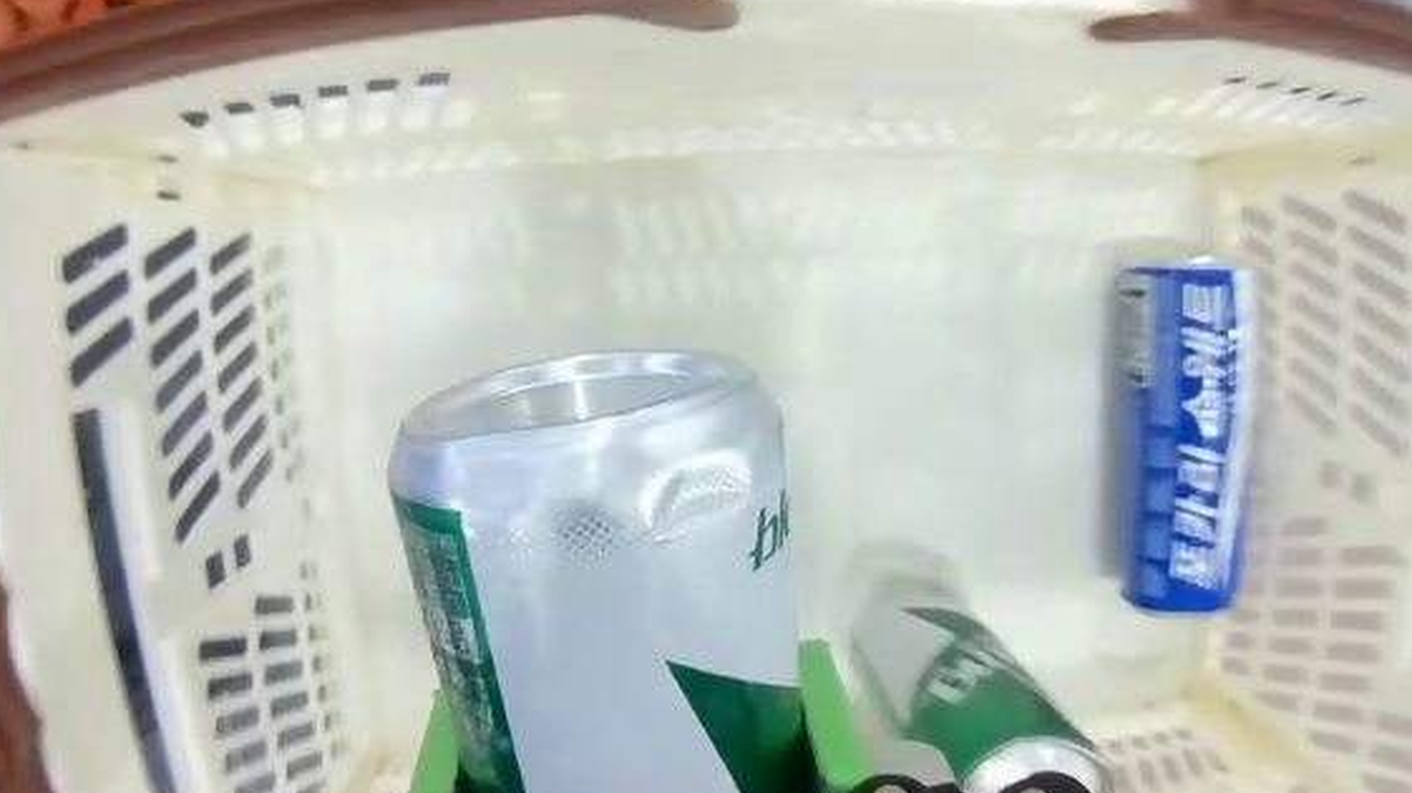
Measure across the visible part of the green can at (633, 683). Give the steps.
True span ~ 4.9 cm
Edge pixels: (448, 700), (799, 669)
Span in the image = sqrt((799 - 448)**2 + (700 - 669)**2) = 352 px
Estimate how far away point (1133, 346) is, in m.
0.301
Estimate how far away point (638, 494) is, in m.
0.106
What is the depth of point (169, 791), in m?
0.208
